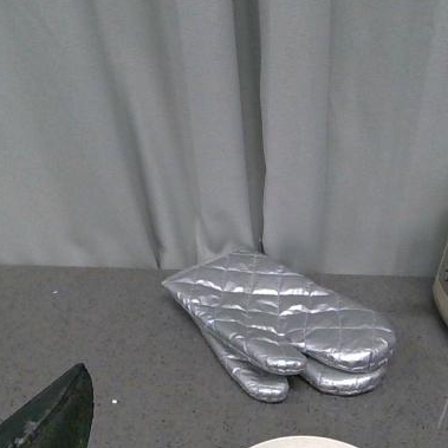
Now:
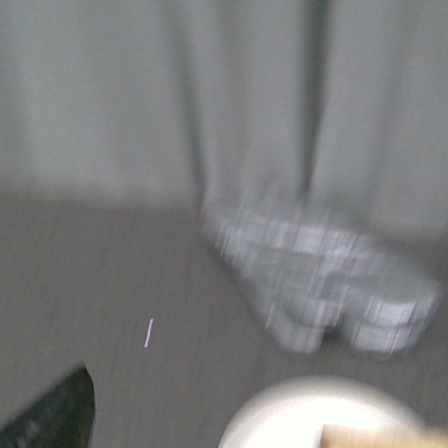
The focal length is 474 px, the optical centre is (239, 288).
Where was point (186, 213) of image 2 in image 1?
[145, 279]
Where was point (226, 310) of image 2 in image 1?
[191, 369]
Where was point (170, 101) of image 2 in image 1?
[121, 175]
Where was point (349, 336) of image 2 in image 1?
[313, 383]
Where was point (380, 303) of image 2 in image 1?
[340, 346]
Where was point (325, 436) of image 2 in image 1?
out of view
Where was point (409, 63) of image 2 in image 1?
[338, 123]
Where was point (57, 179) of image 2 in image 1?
[15, 258]
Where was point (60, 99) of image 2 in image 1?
[14, 183]
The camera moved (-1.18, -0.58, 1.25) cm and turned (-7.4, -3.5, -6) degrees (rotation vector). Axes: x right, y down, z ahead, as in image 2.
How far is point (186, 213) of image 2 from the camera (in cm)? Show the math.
Same point in image 1: (145, 279)
Lens distortion: small
Corrected for the turn = (145, 279) rotated by (7.4, 3.5, 6) degrees = (178, 209)
Parallax in x = 178 - 186 = -8 px, too small to triangulate
Depth ≈ 65.4 cm
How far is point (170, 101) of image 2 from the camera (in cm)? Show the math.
Same point in image 1: (121, 175)
Lens distortion: small
Corrected for the turn = (121, 175) rotated by (7.4, 3.5, 6) degrees = (163, 99)
Parallax in x = 163 - 170 = -7 px, too small to triangulate
Depth ≈ 59.2 cm
